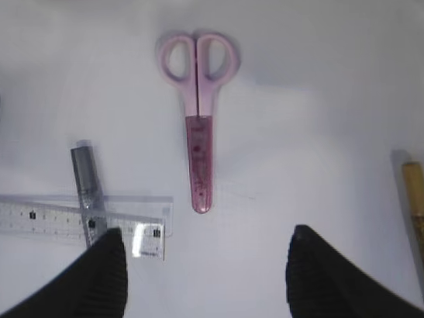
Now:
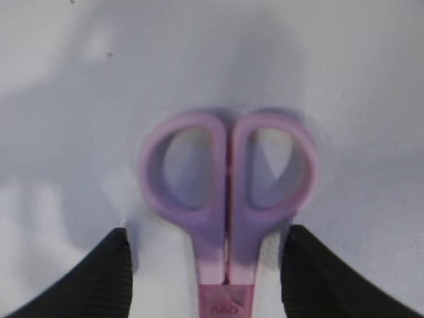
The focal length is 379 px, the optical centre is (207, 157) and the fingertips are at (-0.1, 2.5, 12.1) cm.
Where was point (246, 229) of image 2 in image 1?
[206, 87]
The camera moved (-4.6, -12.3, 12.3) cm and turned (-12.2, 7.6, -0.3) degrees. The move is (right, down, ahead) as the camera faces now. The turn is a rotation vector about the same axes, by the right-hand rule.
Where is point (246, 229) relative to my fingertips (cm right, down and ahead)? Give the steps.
In image 1: (206, 87)
Lens distortion: small
With the camera's turn undone = (206, 87) rotated by (12.2, -7.6, 0.3) degrees = (154, -3)
Shift in y = -3 - 229 = -232 px
Pixels from centre = -3 - 157 = -160 px
Depth = (focal length · move down - pixels from centre · move ahead) / shift = (379 · (-12.3) - (-160) · 12.3) / (-232) = (-4661.7 - (-1968)) / (-232) = -2693.7 / (-232) = 11.6 cm
Right of the camera = (x - centre x) · depth / focal length = (246 - 207) · 11.6 / 379 = 1.2 cm
Down from the camera = (y - centre y) · depth / focal length = (229 - 157) · 11.6 / 379 = 2.2 cm
Offset = (right, down, depth) - fingertips = (1.2, 2.2, 11.6) - (-0.1, 2.5, 12.1) = (1.3, -0.3, -0.5) cm
If I closed now, would that point be between the fingertips? yes
